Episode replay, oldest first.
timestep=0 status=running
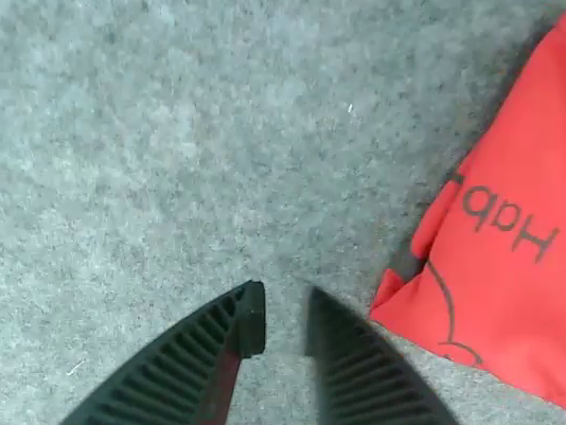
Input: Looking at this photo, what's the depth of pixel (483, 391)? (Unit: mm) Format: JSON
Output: {"value_mm": 246}
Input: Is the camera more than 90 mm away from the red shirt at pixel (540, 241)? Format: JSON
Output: {"value": true}
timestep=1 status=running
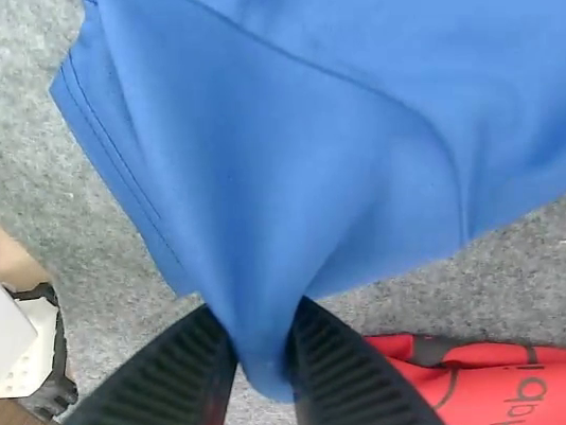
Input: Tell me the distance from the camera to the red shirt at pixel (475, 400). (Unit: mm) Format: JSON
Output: {"value_mm": 202}
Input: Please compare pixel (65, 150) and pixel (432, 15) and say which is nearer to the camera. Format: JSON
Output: {"value": "pixel (432, 15)"}
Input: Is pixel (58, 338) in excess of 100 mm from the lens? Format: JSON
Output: {"value": true}
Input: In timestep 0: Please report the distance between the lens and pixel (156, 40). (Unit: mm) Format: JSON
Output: {"value_mm": 193}
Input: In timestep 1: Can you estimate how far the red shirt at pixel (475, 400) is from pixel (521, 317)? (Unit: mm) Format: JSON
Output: {"value_mm": 41}
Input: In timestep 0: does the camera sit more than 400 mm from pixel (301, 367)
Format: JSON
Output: {"value": false}
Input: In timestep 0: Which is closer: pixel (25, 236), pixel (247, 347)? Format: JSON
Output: {"value": "pixel (247, 347)"}
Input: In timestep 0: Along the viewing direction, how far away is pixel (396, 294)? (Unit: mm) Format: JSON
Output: {"value_mm": 210}
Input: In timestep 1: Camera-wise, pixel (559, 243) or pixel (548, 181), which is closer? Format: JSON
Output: {"value": "pixel (548, 181)"}
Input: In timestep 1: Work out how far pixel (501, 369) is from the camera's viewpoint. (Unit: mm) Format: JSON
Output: {"value_mm": 201}
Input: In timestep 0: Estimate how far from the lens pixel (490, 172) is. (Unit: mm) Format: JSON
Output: {"value_mm": 185}
